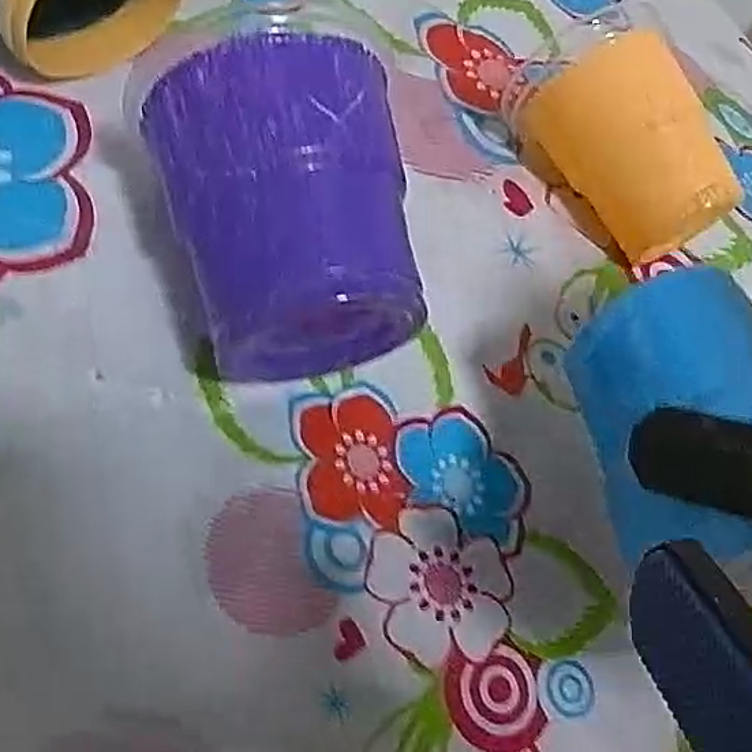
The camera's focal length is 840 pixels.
> To put the purple cup at column 290, row 213 where the blue cup at column 692, row 391 is, should it go right or left in the photo?
(A) right
(B) left
(A)
> To bring the purple cup at column 290, row 213 to the orange cup at column 638, row 145, is the motion to the right or to the left in the image?
(A) left
(B) right
(B)
> From the camera's point of view, does the blue cup at column 692, row 391 need to move closer or farther to get to the orange cup at column 638, row 145?
(A) farther
(B) closer
(A)
> To bring the purple cup at column 290, row 213 over to the blue cup at column 692, row 391, does the robot need to move it down or up in the image?
(A) up
(B) down
(B)
